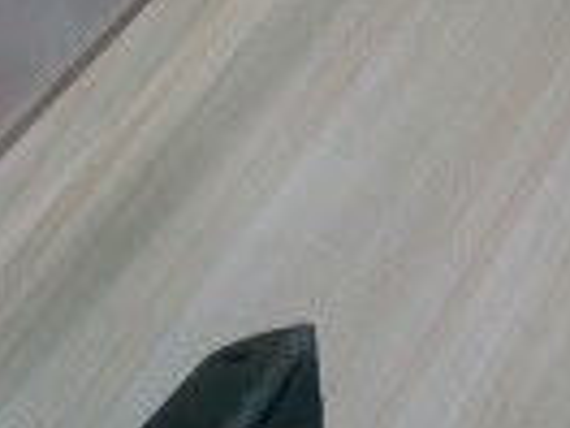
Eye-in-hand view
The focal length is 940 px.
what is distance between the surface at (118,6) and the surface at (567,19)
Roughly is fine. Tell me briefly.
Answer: ~9cm
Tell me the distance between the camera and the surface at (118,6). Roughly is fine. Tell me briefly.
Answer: Its depth is about 18cm.
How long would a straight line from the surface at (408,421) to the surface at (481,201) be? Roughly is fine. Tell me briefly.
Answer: 4cm
